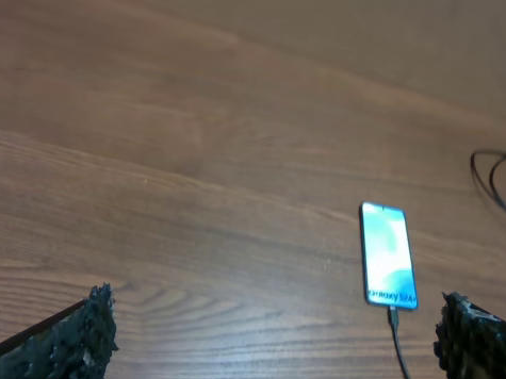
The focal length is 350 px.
Relative to my fingertips, how far to the side is the phone? [meters] Just the number. Positive means right.
0.155
How far away from the viewer does the phone sit? [meters] Just the number.
0.500
